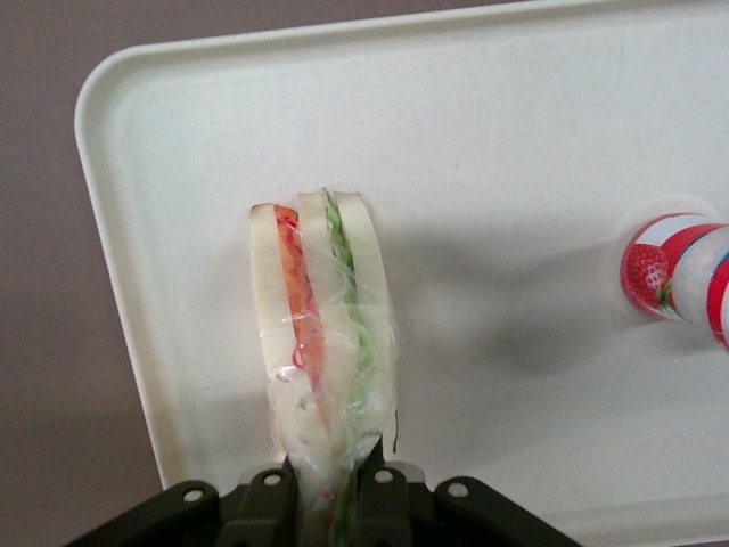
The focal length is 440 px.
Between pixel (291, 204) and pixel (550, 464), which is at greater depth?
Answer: pixel (550, 464)
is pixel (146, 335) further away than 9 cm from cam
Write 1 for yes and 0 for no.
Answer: 1
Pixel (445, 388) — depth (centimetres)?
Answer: 21.6
